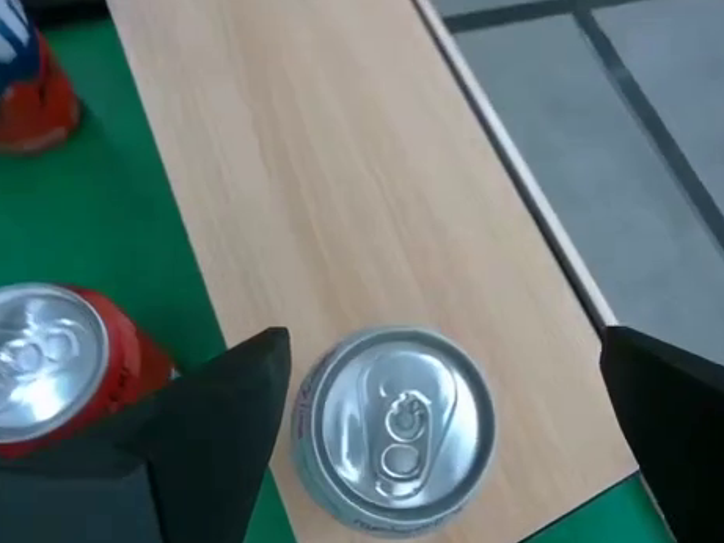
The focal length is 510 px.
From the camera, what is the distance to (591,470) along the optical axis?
262mm

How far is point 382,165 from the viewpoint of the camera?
1.026 feet

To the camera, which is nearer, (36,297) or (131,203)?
(36,297)

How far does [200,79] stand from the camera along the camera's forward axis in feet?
1.052

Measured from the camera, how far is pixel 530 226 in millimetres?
308

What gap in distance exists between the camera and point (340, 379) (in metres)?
0.149

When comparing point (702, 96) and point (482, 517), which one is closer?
point (482, 517)

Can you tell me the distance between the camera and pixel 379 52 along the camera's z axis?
0.343m

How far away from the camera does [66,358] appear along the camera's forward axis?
188 mm

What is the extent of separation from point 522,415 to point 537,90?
1.374m

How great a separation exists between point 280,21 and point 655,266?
1251mm

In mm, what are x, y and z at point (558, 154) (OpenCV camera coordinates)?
(542, -323, 1358)

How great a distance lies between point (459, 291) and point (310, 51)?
0.609 feet

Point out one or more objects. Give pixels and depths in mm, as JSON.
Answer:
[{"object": "flat pale wood shelf", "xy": [322, 174], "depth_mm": 307}]

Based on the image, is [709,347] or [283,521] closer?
[283,521]

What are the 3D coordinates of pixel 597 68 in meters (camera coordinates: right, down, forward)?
(0.719, -0.621, 1.482)

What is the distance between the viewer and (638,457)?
3.60 inches

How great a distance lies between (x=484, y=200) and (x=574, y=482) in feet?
0.552
